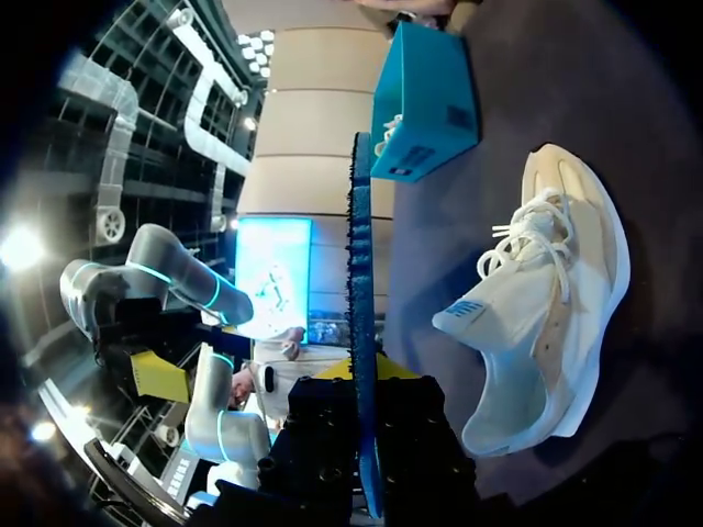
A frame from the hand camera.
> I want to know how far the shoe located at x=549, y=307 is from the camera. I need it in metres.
0.105
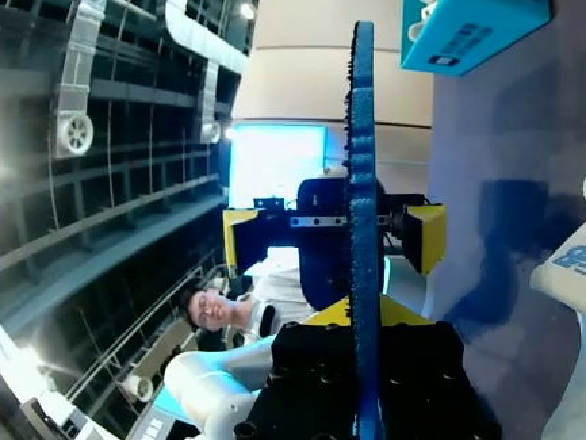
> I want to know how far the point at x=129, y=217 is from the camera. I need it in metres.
4.706
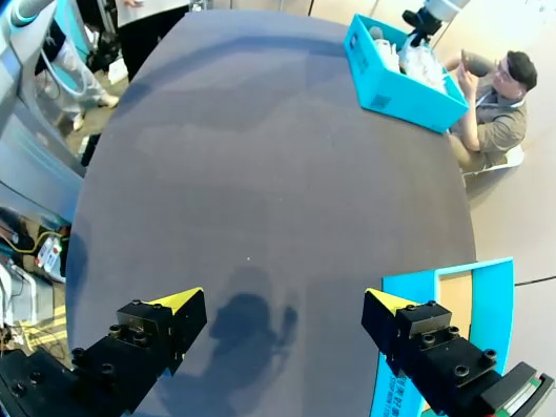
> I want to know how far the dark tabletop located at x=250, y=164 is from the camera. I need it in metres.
0.408
